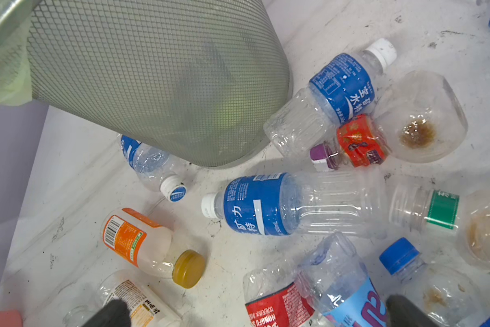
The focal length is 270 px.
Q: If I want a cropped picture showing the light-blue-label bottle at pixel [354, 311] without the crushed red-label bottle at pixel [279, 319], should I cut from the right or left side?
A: left
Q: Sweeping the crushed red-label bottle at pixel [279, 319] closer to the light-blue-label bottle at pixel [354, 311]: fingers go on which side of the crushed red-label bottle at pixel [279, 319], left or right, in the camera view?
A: left
